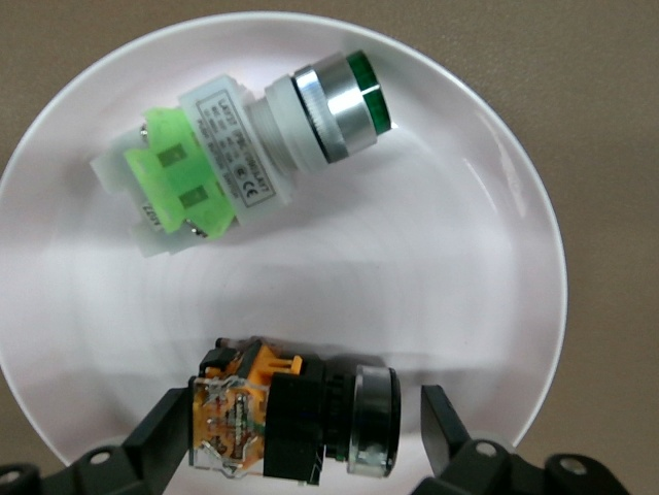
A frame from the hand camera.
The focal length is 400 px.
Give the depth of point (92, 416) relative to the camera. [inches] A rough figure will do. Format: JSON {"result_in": 6}
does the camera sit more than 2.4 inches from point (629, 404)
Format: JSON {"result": true}
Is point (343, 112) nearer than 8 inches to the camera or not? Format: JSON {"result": true}
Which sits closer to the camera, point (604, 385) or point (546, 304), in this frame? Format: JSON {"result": "point (546, 304)"}
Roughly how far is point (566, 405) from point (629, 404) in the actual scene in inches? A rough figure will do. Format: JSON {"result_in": 1}
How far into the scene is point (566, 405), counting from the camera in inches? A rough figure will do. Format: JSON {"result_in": 6}
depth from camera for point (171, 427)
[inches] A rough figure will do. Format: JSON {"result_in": 5}
